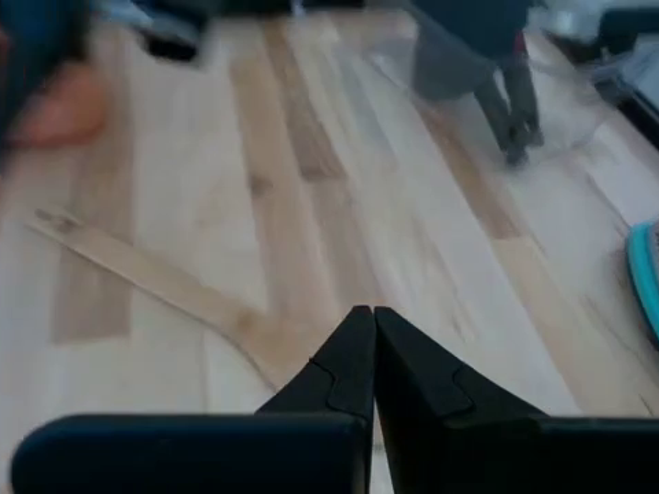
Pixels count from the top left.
<question>Need depth of the point at (103, 155) from the camera.
(A) 37 cm
(B) 79 cm</question>
<answer>A</answer>
<question>Need depth of the point at (328, 131) from the camera.
(A) 22 cm
(B) 12 cm
(C) 7 cm
(D) 41 cm</question>
<answer>D</answer>
<question>Need depth of the point at (560, 93) from the camera.
(A) 38 cm
(B) 67 cm</question>
<answer>A</answer>
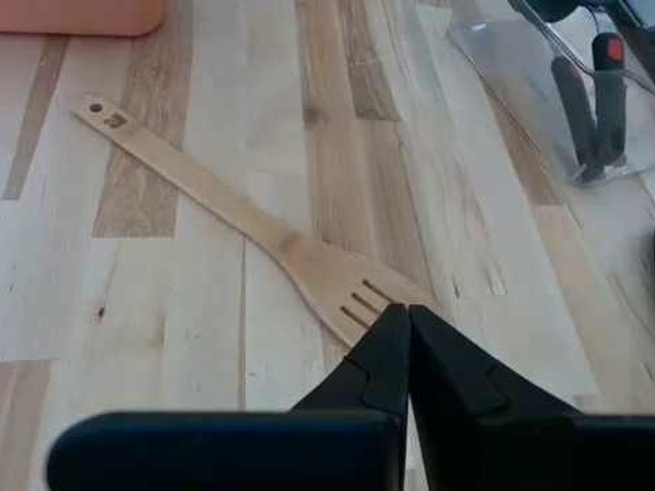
<question>Need depth of the point at (30, 187) from the camera.
(A) 29 cm
(B) 14 cm
(C) 63 cm
(D) 136 cm</question>
<answer>A</answer>
<question>Need depth of the point at (633, 49) from the camera.
(A) 482 cm
(B) 106 cm
(C) 50 cm
(D) 226 cm</question>
<answer>C</answer>
<question>Need depth of the point at (527, 139) from the camera.
(A) 69 cm
(B) 22 cm
(C) 122 cm
(D) 38 cm</question>
<answer>D</answer>
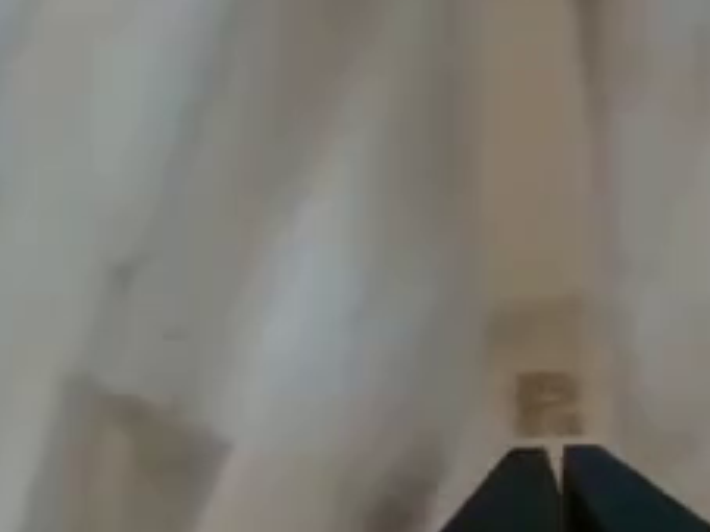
<question>Need depth of the point at (254, 170) from the camera.
(A) 9 cm
(B) 22 cm
(C) 14 cm
(D) 33 cm</question>
<answer>B</answer>
<question>Need depth of the point at (376, 133) from the camera.
(A) 41 cm
(B) 11 cm
(C) 21 cm
(D) 79 cm</question>
<answer>C</answer>
<question>Need depth of the point at (567, 402) from the camera.
(A) 33 cm
(B) 7 cm
(C) 12 cm
(D) 20 cm</question>
<answer>D</answer>
